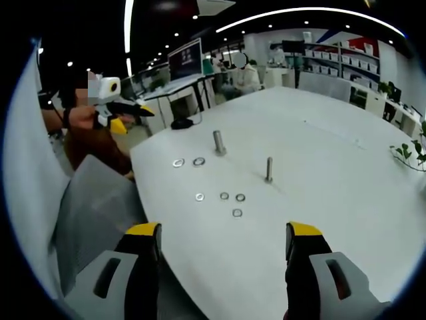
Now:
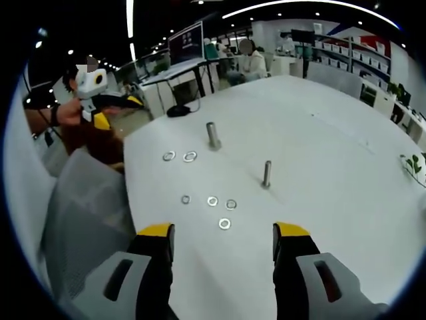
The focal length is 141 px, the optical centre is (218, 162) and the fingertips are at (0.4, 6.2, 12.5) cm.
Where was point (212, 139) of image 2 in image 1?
[218, 145]
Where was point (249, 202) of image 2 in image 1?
[255, 195]
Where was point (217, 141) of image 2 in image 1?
[223, 147]
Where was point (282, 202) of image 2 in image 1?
[284, 193]
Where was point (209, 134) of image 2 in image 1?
[215, 141]
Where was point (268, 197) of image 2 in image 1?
[271, 189]
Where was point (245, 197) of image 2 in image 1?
[252, 191]
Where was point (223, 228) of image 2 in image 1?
[236, 218]
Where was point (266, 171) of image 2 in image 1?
[268, 168]
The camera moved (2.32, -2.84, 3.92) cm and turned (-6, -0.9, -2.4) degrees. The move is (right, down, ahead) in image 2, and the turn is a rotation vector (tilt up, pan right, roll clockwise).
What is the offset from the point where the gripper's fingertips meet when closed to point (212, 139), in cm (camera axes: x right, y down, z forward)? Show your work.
Match in image 1: (218, 145)
Lens distortion: small
With the camera's turn undone = (218, 145) rotated by (6, 0.9, 2.4) degrees = (221, 130)
Parallax in x = 221 − 212 = 9 px, too small to triangulate
Depth ≈ 32.3 cm
Right of the camera ≈ -1.4 cm
Down from the camera ≈ -5.5 cm
Offset = (right, down, depth) − fingertips = (-1.4, -5.5, 32.3) − (0.4, 6.2, 12.5) = (-1.8, -11.7, 19.8) cm
Would closing now pinch that exact spot? no
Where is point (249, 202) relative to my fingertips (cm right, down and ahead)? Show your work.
Match in image 1: (255, 195)
Lens distortion: small
With the camera's turn undone = (255, 195) rotated by (6, 0.9, 2.4) degrees = (256, 181)
Parallax in y = 181 − 202 = -21 px
Pixels from centre = 181 − 162 = 19 px
Depth = (focal length × move down − pixels from centre × move ahead) / parallax = (141 × (-2.84) − 19 × 3.92) / (-21) = (-400.44 − 74.48) / (-21) = -474.92 / (-21) = 22.6 cm
Right of the camera ≈ 5.1 cm
Down from the camera ≈ 6.6 cm
Offset = (right, down, depth) − fingertips = (5.1, 6.6, 22.6) − (0.4, 6.2, 12.5) = (4.7, 0.4, 10.1) cm
Would closing now pinch that exact spot? no
